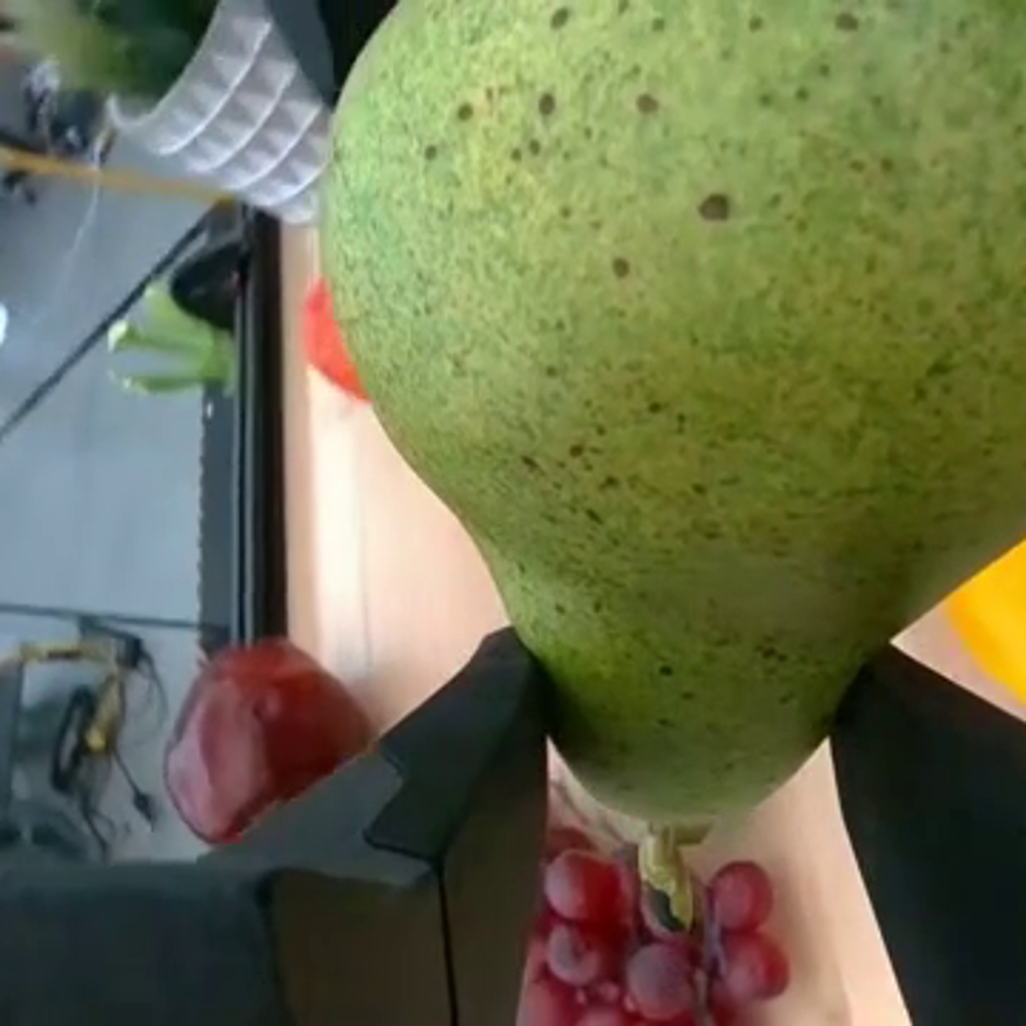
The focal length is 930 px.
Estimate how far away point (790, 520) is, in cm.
6.8
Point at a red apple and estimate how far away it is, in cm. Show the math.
Pixel: (275, 725)
Edge pixels: (170, 785), (330, 676)
Size in pixels = √((330 - 170)² + (785 - 676)²) = 194 px
Physical size ≈ 7.2 cm
Distance from the camera = focal length × physical size / size in pixels = 930 × 7.2 / 194 = 34.5 cm
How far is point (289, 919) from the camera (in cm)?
3.7
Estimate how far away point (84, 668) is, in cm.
255.6
